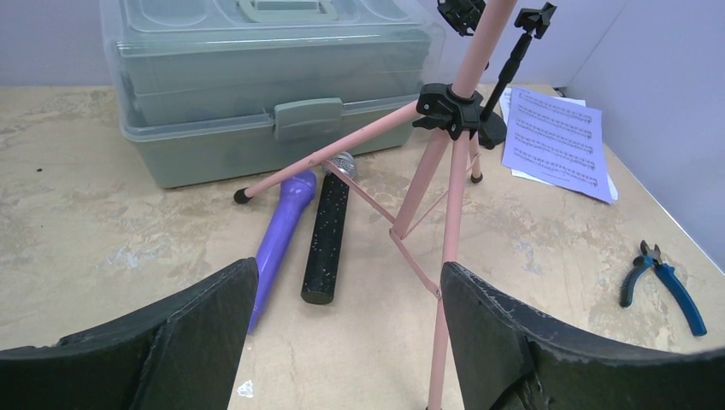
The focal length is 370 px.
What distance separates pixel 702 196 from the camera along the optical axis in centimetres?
68.2

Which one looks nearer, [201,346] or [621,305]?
[201,346]

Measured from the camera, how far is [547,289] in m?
0.527

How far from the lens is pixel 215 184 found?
528 millimetres

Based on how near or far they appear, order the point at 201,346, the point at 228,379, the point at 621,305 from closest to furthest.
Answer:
the point at 201,346 < the point at 228,379 < the point at 621,305

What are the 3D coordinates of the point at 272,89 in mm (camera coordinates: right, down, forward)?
(-115, -143, 448)

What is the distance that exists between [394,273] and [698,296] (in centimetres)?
49.3

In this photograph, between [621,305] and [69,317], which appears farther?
[621,305]

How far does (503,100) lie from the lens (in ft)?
2.671

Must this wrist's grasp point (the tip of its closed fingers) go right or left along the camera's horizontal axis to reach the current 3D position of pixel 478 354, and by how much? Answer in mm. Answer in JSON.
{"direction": "right", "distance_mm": 38}

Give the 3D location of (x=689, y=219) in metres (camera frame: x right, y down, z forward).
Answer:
(0.624, 0.024, 0.705)

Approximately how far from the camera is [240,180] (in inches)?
21.22

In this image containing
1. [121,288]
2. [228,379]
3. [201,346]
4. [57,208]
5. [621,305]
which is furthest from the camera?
[621,305]

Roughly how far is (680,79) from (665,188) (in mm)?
210

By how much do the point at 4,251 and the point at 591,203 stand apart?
0.854 metres

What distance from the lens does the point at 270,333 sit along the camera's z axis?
0.417 m

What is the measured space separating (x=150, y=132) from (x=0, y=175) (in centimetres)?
23.8

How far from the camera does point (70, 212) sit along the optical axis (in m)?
0.459

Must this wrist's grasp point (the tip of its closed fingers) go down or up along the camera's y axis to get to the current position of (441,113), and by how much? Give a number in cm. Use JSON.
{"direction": "up", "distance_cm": 10.5}

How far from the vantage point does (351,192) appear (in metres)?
0.568

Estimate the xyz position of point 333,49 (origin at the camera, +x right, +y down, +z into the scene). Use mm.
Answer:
(-40, -192, 448)

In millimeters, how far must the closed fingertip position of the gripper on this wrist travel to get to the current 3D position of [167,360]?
78

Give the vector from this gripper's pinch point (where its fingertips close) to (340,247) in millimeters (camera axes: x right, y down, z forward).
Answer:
(-29, 31, 357)

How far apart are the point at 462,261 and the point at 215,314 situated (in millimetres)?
462

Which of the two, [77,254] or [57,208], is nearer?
[77,254]

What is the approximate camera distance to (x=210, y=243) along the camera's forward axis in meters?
0.470

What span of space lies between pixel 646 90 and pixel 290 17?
2.433 feet
